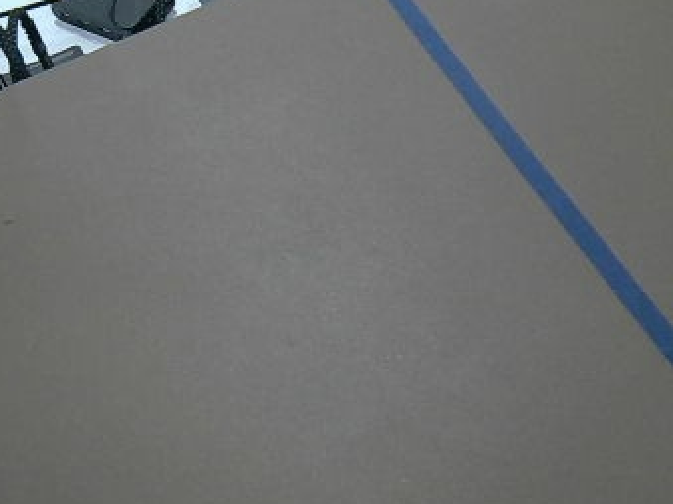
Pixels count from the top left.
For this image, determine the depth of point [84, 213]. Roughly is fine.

Approximately 16 inches.

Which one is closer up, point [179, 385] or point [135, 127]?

It looks like point [179, 385] is nearer.

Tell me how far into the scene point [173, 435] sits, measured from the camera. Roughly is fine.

The depth is 14 inches.

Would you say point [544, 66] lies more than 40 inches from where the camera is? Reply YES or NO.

NO

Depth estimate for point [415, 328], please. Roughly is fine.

Approximately 14 inches.

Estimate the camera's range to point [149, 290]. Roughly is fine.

15 inches from the camera.

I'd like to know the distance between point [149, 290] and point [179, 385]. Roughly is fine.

Looks like 2 inches.

